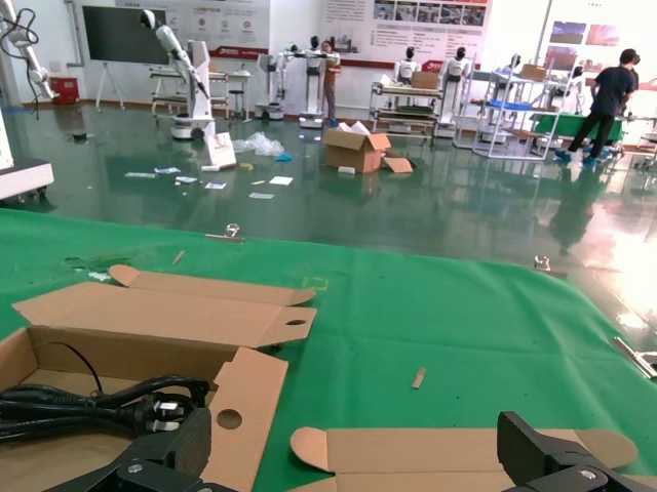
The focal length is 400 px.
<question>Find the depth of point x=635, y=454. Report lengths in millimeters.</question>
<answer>About 360 millimeters.</answer>
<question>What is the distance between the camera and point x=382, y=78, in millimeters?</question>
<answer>About 5279 millimeters.</answer>
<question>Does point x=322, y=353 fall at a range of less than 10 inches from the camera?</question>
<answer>No.</answer>
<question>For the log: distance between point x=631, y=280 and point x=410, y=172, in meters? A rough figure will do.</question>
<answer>About 2.23 meters.</answer>
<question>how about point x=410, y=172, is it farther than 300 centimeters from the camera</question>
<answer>Yes.</answer>
